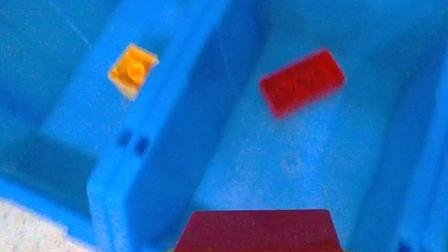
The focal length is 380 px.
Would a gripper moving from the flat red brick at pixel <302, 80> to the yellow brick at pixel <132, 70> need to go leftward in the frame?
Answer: Yes.
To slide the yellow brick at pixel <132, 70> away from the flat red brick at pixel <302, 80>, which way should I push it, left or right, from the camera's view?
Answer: Left.
